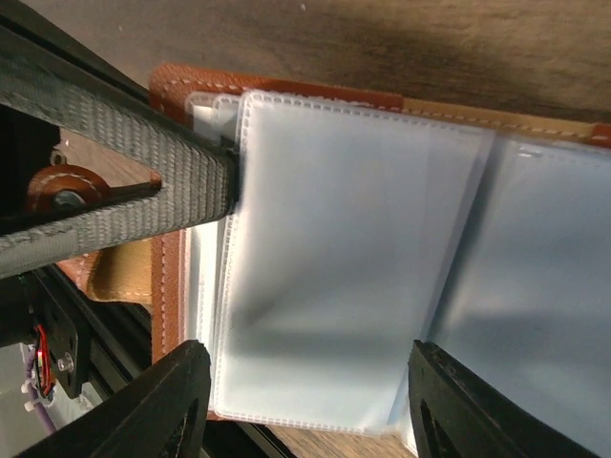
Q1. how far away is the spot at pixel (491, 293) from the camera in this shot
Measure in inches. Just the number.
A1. 3.8

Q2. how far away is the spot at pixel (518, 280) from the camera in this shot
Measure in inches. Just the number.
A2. 3.7

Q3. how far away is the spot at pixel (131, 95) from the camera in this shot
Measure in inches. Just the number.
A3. 3.4

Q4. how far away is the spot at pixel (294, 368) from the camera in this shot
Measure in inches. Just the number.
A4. 4.2

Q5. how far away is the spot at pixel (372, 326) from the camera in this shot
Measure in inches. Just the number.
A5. 4.0

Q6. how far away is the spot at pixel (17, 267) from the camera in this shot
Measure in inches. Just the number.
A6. 3.3

